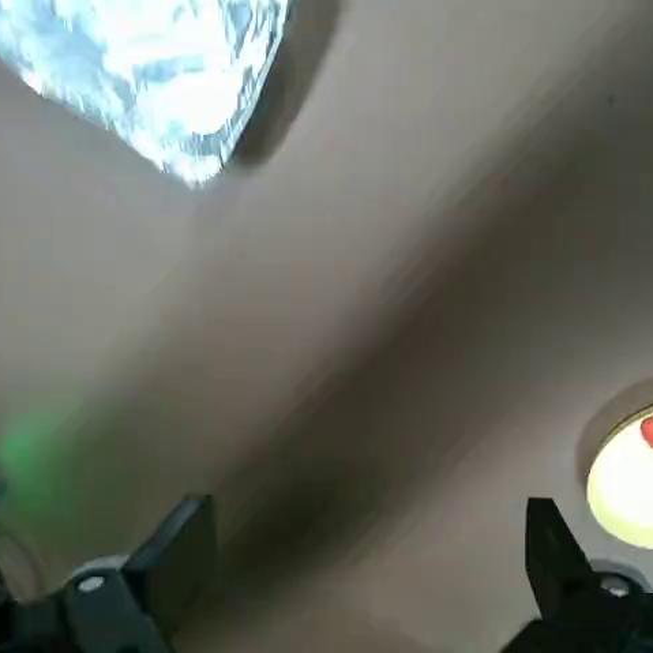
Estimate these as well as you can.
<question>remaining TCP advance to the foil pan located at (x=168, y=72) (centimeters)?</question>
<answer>24.2 centimeters</answer>
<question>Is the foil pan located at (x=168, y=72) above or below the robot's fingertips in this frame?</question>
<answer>above</answer>
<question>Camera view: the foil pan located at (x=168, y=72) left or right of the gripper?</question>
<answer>left</answer>
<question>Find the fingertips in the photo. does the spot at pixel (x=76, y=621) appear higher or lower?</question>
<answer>lower</answer>
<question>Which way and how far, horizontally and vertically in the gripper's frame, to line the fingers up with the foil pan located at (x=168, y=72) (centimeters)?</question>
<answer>left: 16.2 centimeters, then up: 20.6 centimeters</answer>
